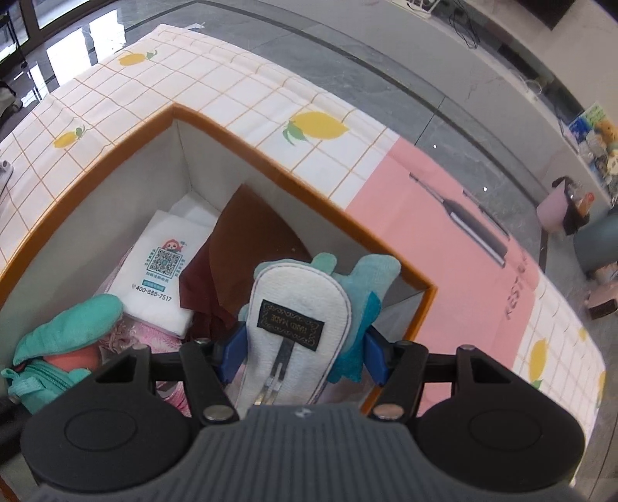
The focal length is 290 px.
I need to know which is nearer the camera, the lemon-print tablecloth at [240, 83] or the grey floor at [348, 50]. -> the lemon-print tablecloth
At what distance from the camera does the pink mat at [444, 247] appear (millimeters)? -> about 297 millimeters
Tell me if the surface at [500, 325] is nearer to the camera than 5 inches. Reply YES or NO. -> NO
